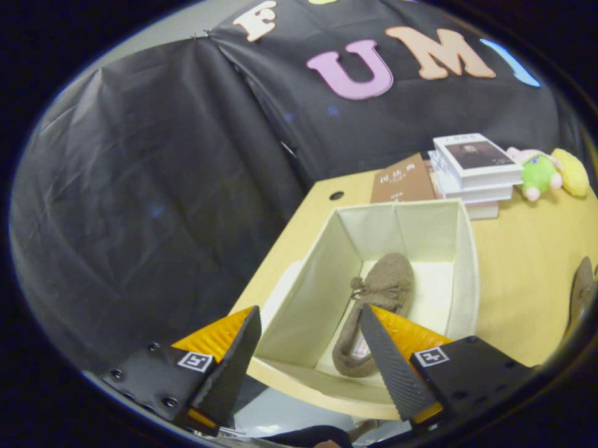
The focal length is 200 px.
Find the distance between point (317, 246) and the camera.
10.7 inches
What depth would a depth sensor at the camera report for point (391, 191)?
18.9 inches
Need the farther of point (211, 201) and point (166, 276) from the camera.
point (211, 201)
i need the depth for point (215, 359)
2.7 inches
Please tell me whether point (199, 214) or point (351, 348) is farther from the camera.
point (199, 214)
